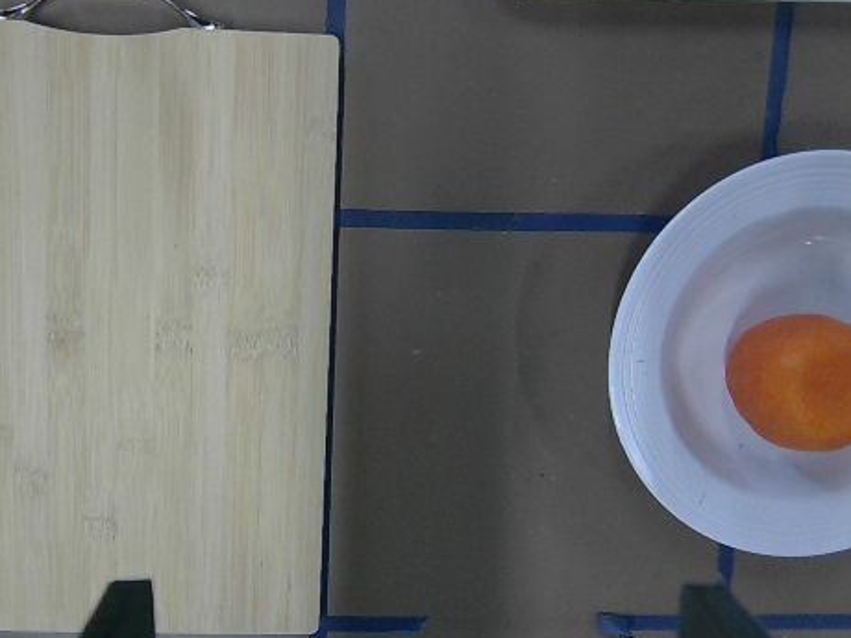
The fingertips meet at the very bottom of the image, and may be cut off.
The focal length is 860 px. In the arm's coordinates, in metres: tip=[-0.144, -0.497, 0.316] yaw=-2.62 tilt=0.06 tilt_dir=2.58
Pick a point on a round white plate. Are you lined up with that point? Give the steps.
Round white plate: at (807, 230)
Spot straight below the gripper: (347, 317)
Offset right in the image ≈ 0.248 m
Offset up in the image ≈ 0.047 m
Image right, in the arm's axes = (cos(yaw), sin(yaw)) = (cos(-2.62), sin(-2.62)) = (-0.867, -0.498)
Image up, in the arm's axes = (-sin(yaw), cos(yaw)) = (0.498, -0.867)
Move = offset right * image right + offset up * image up = 0.248 * (-0.867, -0.498) + 0.047 * (0.498, -0.867) = (-0.192, -0.164) m
Goal = tip + move = (-0.144, -0.497) + (-0.192, -0.164) = (-0.336, -0.661) m
Length of the move = sqrt((-0.192)^2 + (-0.164)^2) = 0.253 m
Lined up (within 0.02 m)? 0.253 >= 0.02, so no
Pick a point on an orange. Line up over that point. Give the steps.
Orange: at (807, 376)
Spot straight below the gripper: (347, 317)
Offset right in the image ≈ 0.232 m
Offset up in the image ≈ -0.025 m
Image right, in the arm's axes = (cos(yaw), sin(yaw)) = (cos(-2.62), sin(-2.62)) = (-0.867, -0.498)
Image up, in the arm's axes = (-sin(yaw), cos(yaw)) = (0.498, -0.867)
Move = offset right * image right + offset up * image up = 0.232 * (-0.867, -0.498) + (-0.025) * (0.498, -0.867) = (-0.214, -0.094) m
Goal = tip + move = (-0.144, -0.497) + (-0.214, -0.094) = (-0.358, -0.591) m
Length of the move = sqrt((-0.214)^2 + (-0.094)^2) = 0.234 m
Already lined up (within 0.02 m)? 0.234 >= 0.02, so no
